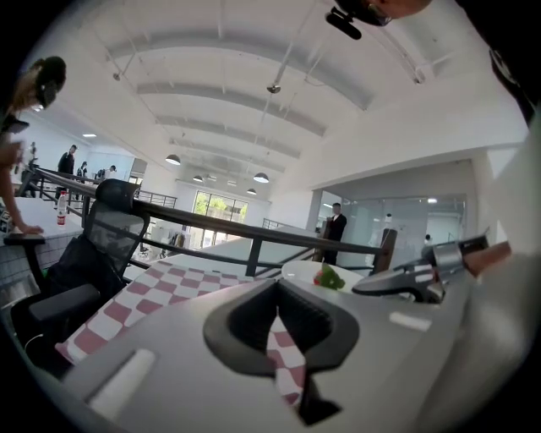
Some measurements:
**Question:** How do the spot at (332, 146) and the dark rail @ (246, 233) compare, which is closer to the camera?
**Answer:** dark rail @ (246, 233)

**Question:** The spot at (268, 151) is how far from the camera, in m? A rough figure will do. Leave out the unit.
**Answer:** 4.3

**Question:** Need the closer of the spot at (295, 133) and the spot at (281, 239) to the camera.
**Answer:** spot at (281, 239)

